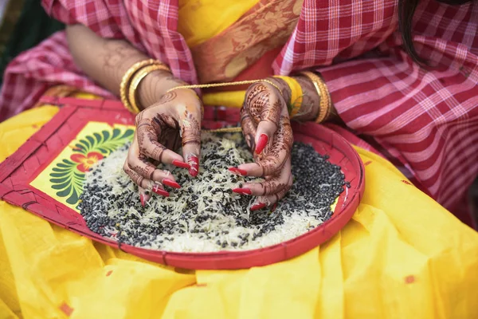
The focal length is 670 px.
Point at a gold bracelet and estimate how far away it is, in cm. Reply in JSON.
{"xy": [129, 76], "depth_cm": 82.9}
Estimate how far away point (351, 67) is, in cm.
82.1
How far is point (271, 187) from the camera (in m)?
0.696
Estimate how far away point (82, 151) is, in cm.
80.5
